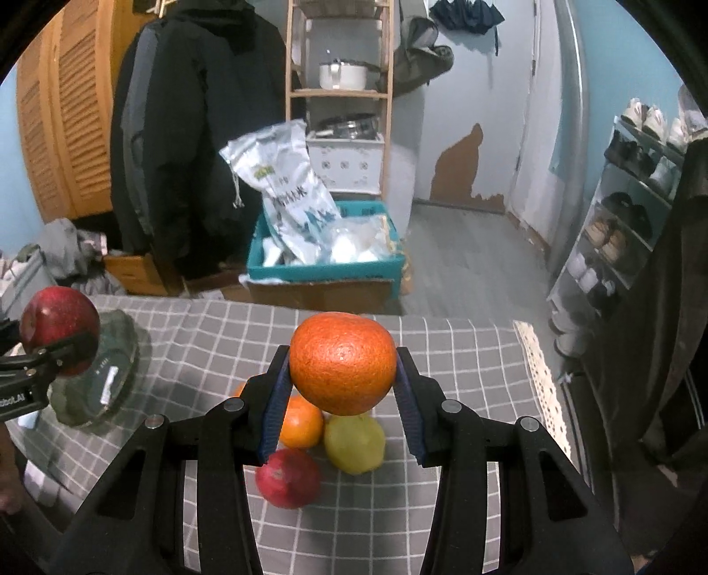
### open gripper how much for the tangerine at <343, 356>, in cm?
4.2 centimeters

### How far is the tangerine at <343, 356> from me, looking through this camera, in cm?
9.7 centimeters

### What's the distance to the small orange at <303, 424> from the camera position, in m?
0.263 meters

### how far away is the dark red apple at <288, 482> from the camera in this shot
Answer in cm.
21.2 centimeters

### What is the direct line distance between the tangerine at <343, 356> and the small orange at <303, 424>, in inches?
8.3 inches

